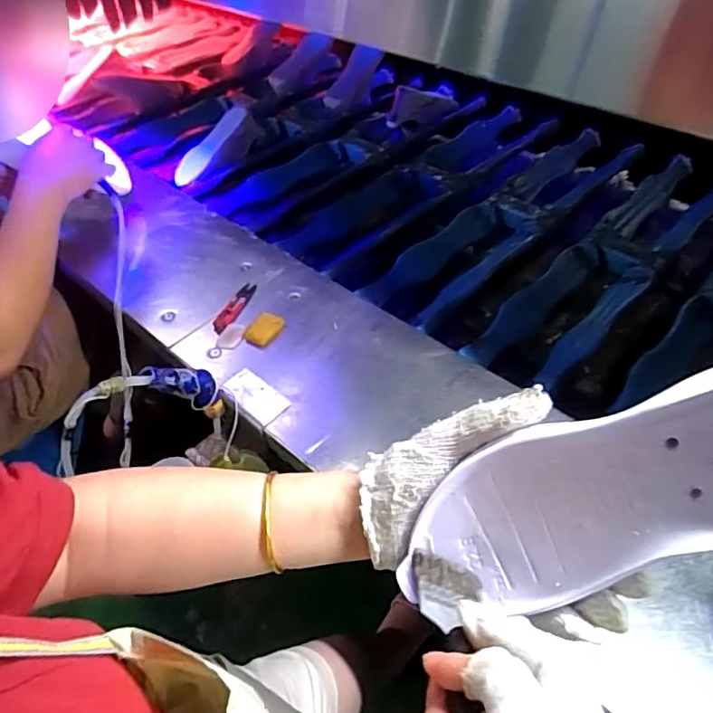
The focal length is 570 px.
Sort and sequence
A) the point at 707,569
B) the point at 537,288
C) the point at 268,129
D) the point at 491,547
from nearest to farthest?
the point at 491,547
the point at 707,569
the point at 537,288
the point at 268,129

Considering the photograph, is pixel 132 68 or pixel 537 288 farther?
pixel 132 68

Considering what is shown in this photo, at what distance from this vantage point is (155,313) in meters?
0.81

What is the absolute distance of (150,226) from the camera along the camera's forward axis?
95.4 centimetres

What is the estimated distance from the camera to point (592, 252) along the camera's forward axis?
36.60 inches

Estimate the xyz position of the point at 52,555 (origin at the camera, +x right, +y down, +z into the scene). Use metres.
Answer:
(-0.167, 0.109, 0.311)

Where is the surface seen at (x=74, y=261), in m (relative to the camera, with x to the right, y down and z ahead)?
(-0.461, -0.155, 0.925)

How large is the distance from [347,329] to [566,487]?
48.6 centimetres

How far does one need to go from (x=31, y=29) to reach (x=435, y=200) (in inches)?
43.15

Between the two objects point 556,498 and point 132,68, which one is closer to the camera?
point 556,498

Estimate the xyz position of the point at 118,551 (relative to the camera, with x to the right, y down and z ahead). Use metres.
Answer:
(-0.138, 0.114, 0.330)

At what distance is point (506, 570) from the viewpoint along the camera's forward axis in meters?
0.31

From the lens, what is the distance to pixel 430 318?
0.84 m

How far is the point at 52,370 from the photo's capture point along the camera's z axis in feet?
2.98

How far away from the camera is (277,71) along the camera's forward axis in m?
1.49

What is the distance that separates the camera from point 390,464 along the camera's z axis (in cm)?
33.2

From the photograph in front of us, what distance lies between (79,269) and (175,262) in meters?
0.16

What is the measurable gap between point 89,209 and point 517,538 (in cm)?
96.2

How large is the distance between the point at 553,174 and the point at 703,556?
838 mm

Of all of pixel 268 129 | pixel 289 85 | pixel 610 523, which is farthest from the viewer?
pixel 289 85

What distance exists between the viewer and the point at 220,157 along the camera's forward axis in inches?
46.52

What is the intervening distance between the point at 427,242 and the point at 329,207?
205mm

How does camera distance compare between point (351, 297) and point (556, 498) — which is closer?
point (556, 498)
